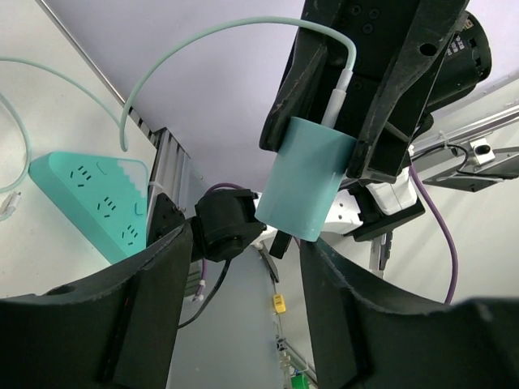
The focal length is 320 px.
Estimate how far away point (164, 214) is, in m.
0.497
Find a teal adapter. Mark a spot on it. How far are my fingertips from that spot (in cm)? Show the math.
Where the fingertips would meet: at (245, 234), depth ≈ 14.9 cm
Teal adapter: at (304, 183), depth ≈ 11.4 cm
Ahead = object depth - fingertip depth = 11.4 - 14.9 = -3.5 cm
Right of the fingertips ≈ 2.3 cm
Down from the fingertips ≈ -2.2 cm
Distance = √(ahead² + right² + down²) = √((-3.5)² + 2.3² + (-2.2)²) = 4.7 cm
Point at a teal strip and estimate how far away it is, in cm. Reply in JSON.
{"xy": [93, 207], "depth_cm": 32.9}
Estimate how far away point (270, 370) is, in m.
0.688
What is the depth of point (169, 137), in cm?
65.7
